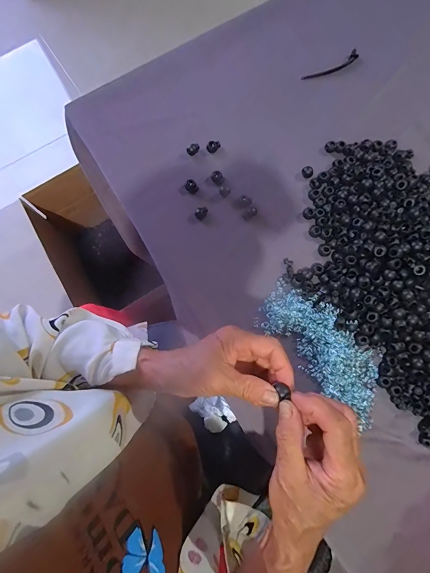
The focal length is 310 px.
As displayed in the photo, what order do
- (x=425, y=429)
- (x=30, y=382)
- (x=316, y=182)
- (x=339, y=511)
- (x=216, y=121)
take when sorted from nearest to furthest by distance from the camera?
(x=339, y=511) < (x=30, y=382) < (x=425, y=429) < (x=316, y=182) < (x=216, y=121)

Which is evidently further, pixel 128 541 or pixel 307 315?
pixel 307 315

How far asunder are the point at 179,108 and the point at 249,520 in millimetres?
550

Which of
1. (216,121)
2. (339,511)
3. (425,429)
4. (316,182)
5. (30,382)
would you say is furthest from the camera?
(216,121)

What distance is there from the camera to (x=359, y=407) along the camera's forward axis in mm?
363

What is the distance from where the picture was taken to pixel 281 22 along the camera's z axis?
1.541 ft

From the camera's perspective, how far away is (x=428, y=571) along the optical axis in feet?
1.119

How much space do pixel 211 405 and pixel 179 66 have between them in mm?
507

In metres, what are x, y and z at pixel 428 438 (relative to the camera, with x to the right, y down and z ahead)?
(0.250, 0.178, 0.358)

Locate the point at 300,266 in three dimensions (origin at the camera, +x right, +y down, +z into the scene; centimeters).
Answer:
(11.3, -2.6, 40.5)

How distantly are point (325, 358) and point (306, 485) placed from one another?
174 mm

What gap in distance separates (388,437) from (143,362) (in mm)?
306

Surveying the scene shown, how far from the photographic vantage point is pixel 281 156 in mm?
532

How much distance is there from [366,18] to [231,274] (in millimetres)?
471

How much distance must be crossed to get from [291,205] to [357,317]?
175 mm

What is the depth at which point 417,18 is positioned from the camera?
48.7 cm

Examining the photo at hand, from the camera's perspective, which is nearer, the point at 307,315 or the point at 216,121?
the point at 307,315

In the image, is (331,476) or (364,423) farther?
(364,423)

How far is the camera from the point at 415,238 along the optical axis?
0.371 m

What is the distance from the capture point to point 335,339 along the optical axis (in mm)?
377

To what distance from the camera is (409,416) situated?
14.63 inches

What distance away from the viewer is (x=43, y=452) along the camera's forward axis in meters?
0.196

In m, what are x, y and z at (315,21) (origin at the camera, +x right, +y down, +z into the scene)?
(0.159, -0.416, 0.481)
